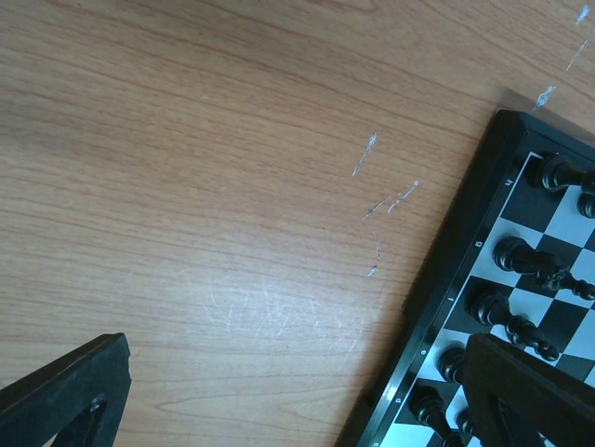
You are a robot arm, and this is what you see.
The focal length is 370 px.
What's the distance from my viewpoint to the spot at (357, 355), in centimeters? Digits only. 20.1
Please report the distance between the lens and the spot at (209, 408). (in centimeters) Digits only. 18.8
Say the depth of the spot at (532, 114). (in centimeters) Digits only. 17.9
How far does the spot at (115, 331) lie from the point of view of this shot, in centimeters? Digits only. 16.4
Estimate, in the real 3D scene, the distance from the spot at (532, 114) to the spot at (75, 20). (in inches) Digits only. 7.9
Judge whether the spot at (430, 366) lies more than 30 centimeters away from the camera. No.
